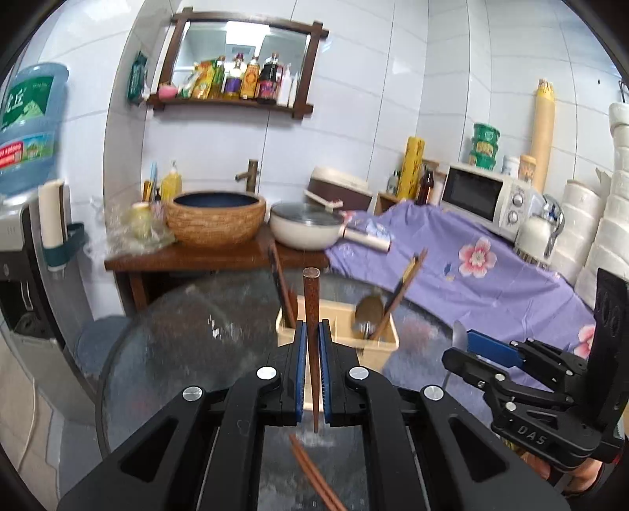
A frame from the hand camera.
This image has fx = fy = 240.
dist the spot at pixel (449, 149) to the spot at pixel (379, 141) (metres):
0.402
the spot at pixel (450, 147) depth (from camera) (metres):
1.035
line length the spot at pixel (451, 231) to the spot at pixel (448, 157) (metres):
0.476
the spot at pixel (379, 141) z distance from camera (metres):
1.212
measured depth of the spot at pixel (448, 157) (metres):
1.058
